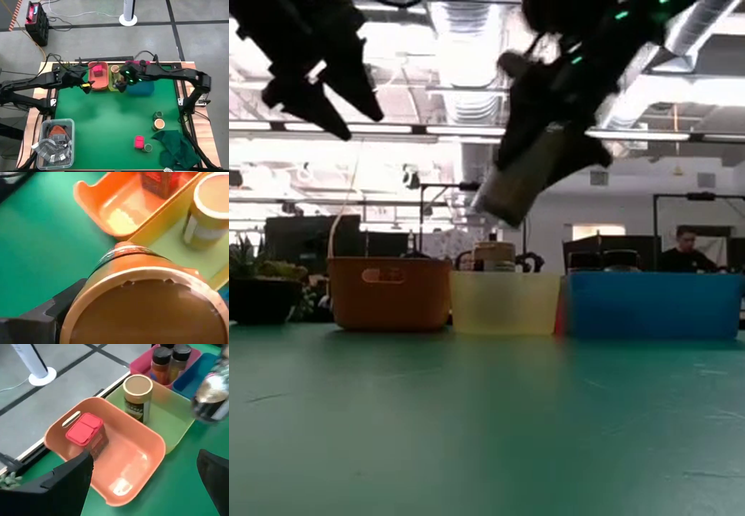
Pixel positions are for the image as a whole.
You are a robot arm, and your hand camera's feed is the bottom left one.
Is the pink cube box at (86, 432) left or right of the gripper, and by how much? Left 9.2 centimeters.
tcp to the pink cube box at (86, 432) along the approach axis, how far Around 16.6 centimeters.
